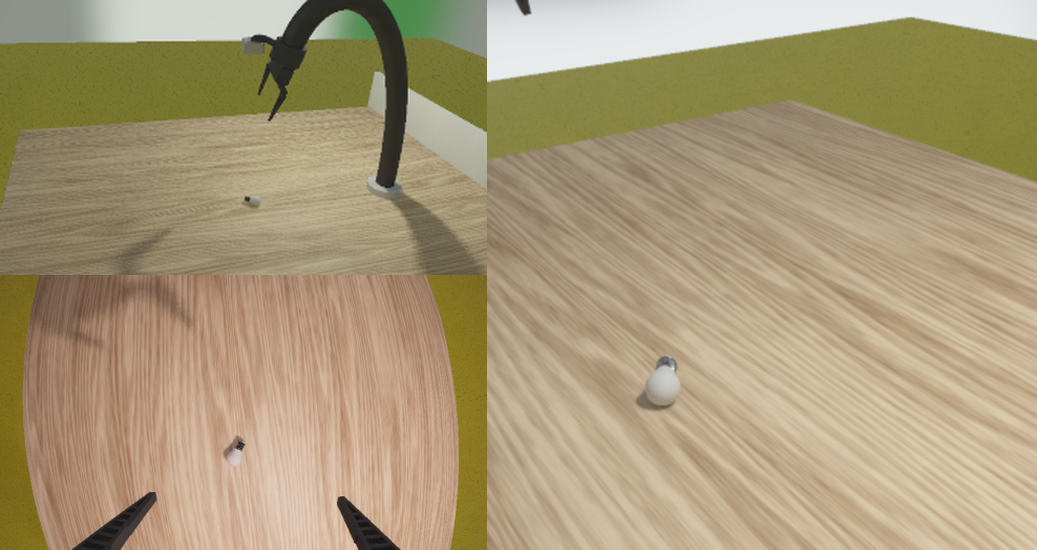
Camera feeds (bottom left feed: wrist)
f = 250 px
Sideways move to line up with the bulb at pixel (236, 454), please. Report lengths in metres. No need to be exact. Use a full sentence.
Taken left-right from the claw, the bulb at pixel (236, 454) is located 0.03 m to the left.
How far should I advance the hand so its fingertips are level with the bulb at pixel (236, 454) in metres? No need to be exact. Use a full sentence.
The axial distance from the jaws to the bulb at pixel (236, 454) is 0.23 m.
